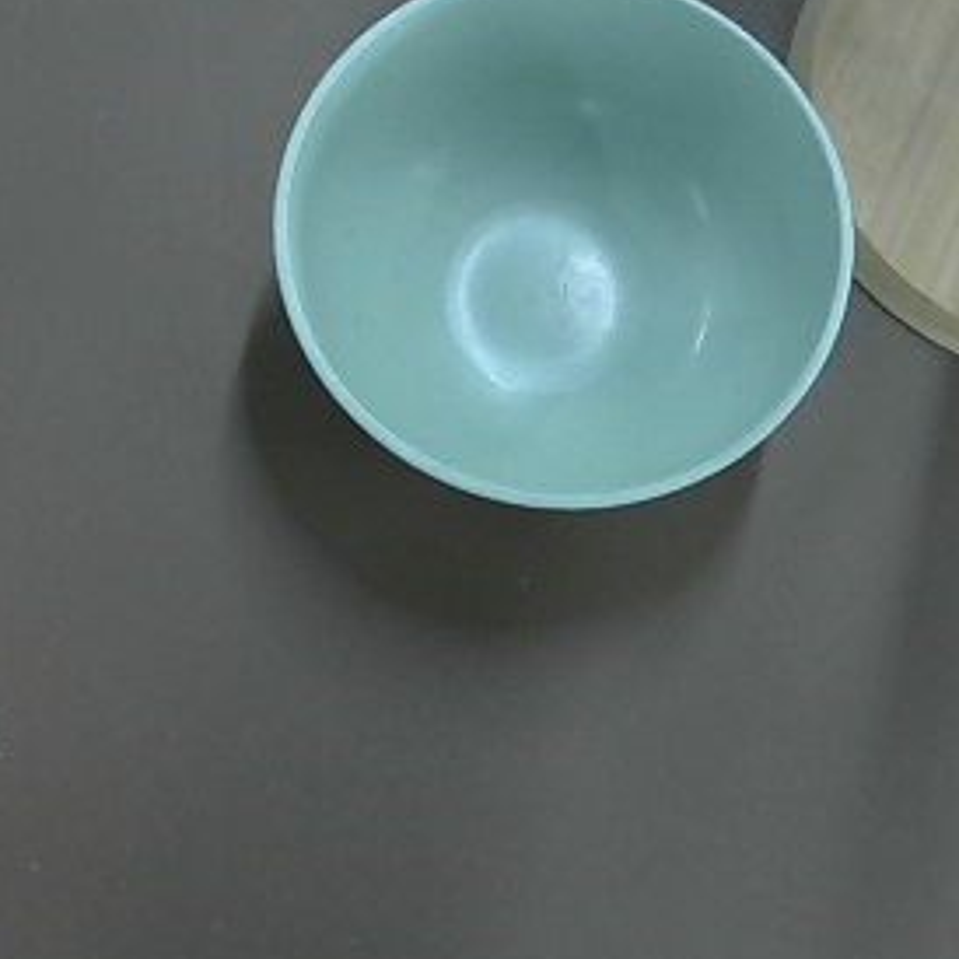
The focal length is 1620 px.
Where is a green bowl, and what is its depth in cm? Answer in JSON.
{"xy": [568, 208], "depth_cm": 42.5}
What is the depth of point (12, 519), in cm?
40.3
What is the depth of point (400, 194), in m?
0.409
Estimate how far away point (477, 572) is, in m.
0.405
